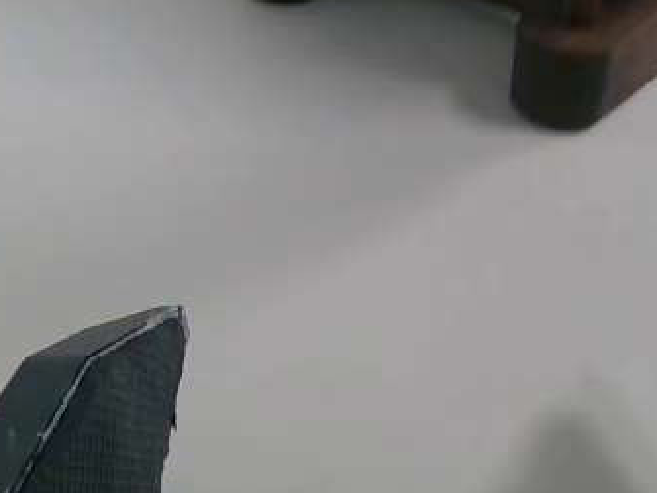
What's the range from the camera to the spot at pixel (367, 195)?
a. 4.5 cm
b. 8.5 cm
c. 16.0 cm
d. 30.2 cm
c. 16.0 cm
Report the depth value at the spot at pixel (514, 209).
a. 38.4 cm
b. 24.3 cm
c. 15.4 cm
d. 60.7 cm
c. 15.4 cm
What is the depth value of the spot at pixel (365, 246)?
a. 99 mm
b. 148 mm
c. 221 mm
b. 148 mm
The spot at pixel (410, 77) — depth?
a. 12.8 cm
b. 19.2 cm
b. 19.2 cm
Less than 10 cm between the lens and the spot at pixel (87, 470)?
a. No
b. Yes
b. Yes
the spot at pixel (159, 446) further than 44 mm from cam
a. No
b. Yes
b. Yes
